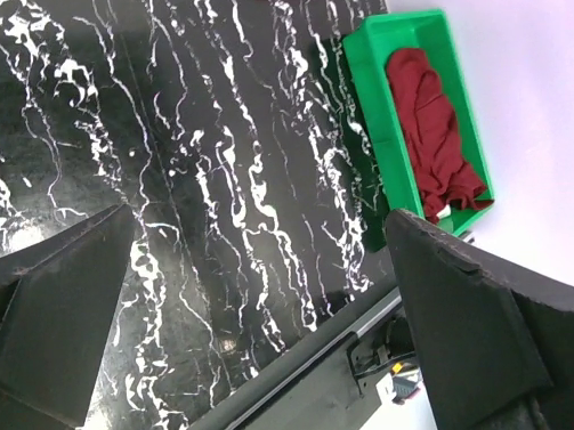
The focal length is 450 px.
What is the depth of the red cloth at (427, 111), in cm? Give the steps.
Actual size ≈ 29.7 cm
Opposite edges: (408, 48), (458, 208)
Size in pixels = √((458 − 408)² + (208 − 48)²) = 168 px
Distance from the camera = focal length × actual size ÷ size in pixels = 450 × 29.7 ÷ 168 = 79.6 cm
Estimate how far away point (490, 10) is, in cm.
74.6
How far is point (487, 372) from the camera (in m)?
0.086
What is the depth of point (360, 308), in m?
0.646
